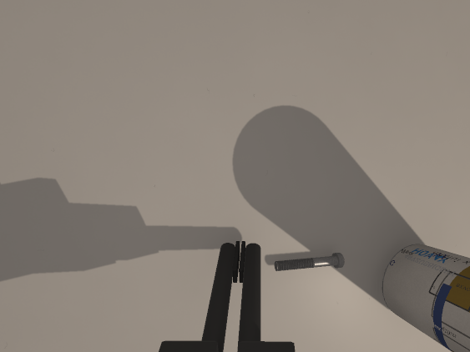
How do I reposition the tool tip sideways and up or down so it's aimed at the bolt located at <310, 263>? [cm] Round it. Say it as you would aloud. Right by four centimetres, down by two centimetres
How much more forward travel do the fingers need to be level with the point at <189, 4>? [cm] Round it. Say it as you would aloud. Five centimetres
The can located at <464, 309> closer than 5.9 centimetres to the fingertips? Write 1 for yes and 0 for no. 0
Please report the left/right offset of the point at <118, 0> from the gripper. [cm] Round it. Say it as you would aloud. Left by six centimetres
If I'm the end effector, what's the offset to the point at <442, 106> from my fingertips? [cm] Round it. Say it as you would aloud. Right by fourteen centimetres, up by six centimetres, forward by eight centimetres
Please report the distance between the lens and the bolt located at <310, 263>. [cm] Round it. Say it as you would aloud. Fifteen centimetres
What direction, left or right, puts the gripper in line with the point at <189, 4>? Left
